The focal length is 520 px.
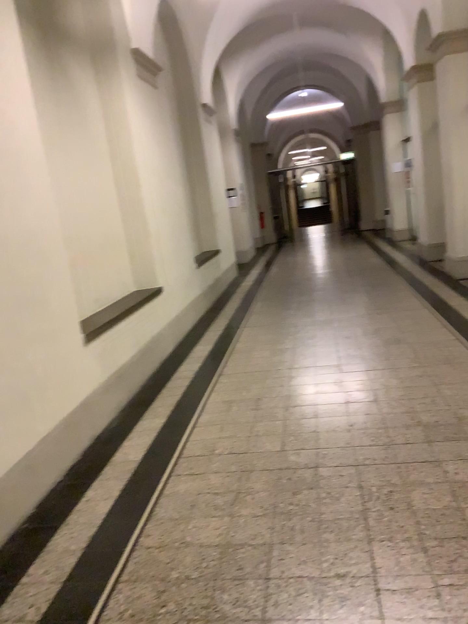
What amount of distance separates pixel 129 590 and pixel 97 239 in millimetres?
2987

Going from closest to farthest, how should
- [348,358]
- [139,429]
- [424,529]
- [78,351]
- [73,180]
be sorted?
1. [424,529]
2. [78,351]
3. [139,429]
4. [73,180]
5. [348,358]

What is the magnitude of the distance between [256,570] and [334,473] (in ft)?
2.52

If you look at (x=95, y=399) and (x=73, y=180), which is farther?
(x=73, y=180)

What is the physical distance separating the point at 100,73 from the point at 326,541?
4480mm

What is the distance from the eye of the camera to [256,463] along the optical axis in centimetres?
286

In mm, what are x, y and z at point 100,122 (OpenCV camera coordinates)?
(-1208, -1665, 4711)

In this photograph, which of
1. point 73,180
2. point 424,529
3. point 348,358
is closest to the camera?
point 424,529

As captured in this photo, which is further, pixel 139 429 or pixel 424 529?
pixel 139 429

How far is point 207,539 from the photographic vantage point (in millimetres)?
2270

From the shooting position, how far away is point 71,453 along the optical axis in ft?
10.2

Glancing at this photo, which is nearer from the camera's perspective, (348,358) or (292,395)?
(292,395)

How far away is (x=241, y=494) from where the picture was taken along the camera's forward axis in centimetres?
257

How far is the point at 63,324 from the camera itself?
3.16 m

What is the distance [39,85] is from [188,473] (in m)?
2.51

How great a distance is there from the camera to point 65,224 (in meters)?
3.70

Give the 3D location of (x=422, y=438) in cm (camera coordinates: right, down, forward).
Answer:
(104, 74, 286)

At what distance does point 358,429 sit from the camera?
3084 mm

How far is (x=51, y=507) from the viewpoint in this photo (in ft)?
8.85

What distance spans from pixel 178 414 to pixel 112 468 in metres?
0.76

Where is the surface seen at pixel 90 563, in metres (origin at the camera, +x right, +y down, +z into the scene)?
(-0.61, 1.10, 2.22)

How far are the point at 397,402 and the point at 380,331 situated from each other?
1660mm

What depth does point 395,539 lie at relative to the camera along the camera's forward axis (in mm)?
2092
